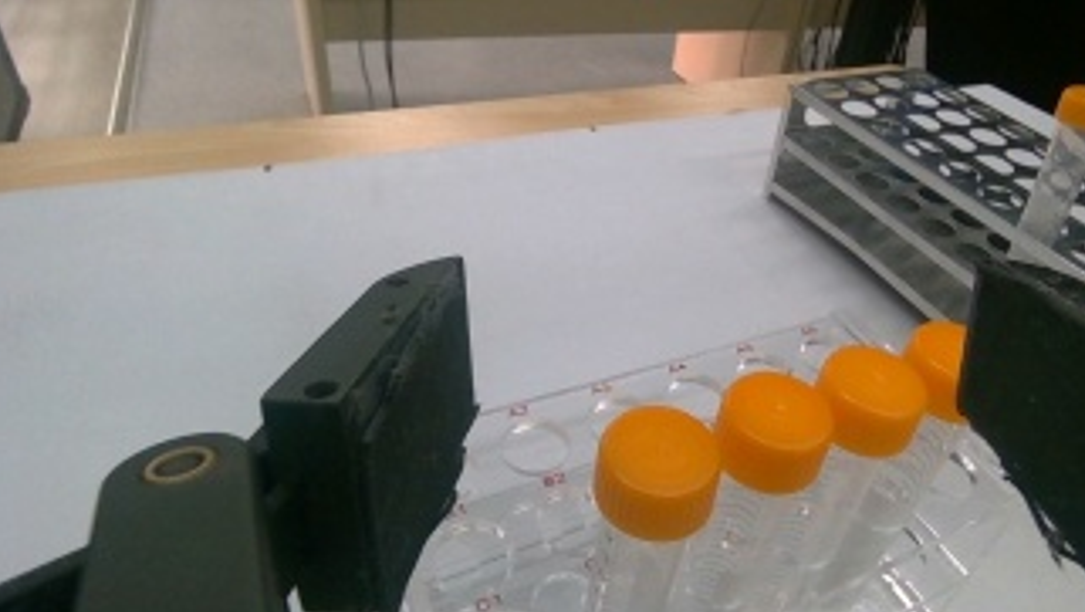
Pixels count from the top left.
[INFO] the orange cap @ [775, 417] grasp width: 19 millimeters
